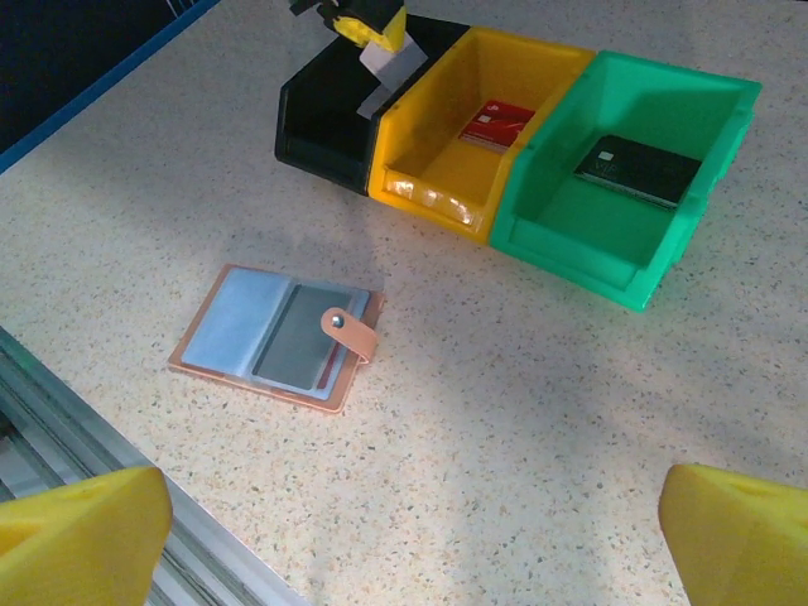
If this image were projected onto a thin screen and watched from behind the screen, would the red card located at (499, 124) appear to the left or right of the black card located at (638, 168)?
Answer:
right
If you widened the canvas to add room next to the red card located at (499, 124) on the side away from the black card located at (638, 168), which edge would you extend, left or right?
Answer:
left
